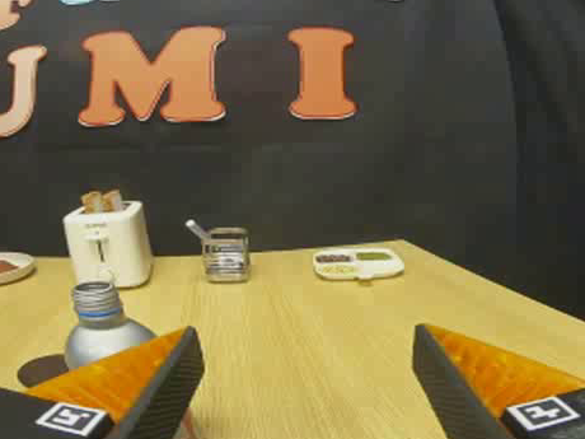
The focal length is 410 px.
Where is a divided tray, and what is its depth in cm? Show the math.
Location: (359, 264)
Edges: (312, 264), (403, 264)
Span in the image = 403 − 312 = 91 px
True span ≈ 16.5 cm
Depth = focal length × true span ÷ span in the image = 410 × 16.5 ÷ 91 = 74.3 cm
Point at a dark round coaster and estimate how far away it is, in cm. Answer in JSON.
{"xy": [41, 370], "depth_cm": 35.0}
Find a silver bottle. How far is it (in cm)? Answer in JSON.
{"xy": [101, 328], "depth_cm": 21.3}
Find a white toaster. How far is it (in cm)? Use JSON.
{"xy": [107, 243], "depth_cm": 66.6}
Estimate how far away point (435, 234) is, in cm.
99.0
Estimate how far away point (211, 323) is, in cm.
52.6
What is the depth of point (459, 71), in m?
0.977
